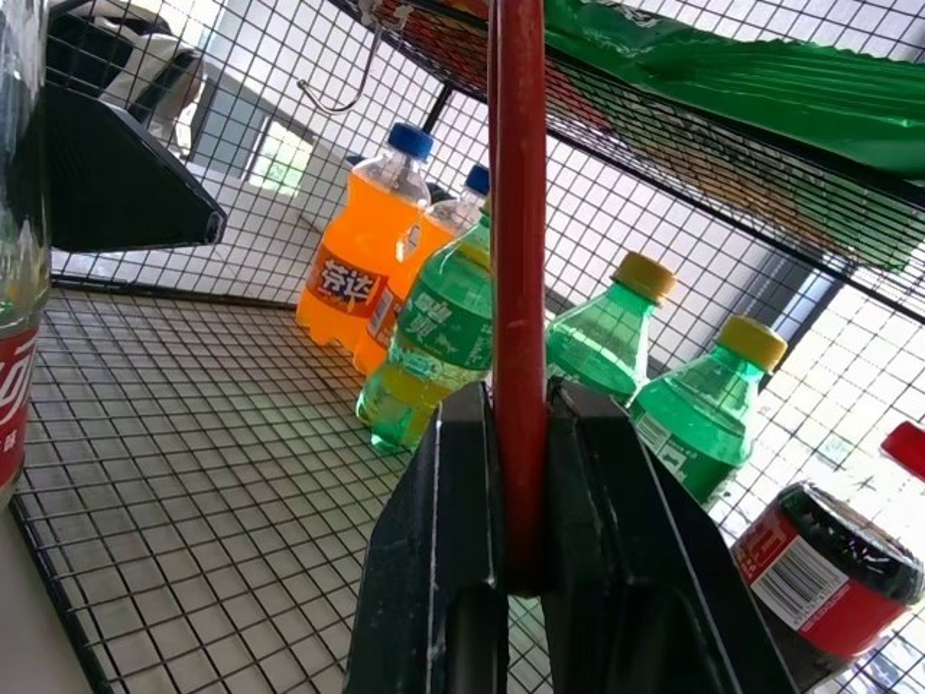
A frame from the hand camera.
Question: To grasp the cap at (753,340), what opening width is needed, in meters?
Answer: Around 0.018 m, I'd say.

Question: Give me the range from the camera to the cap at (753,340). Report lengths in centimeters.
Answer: Depth: 26.4 cm.

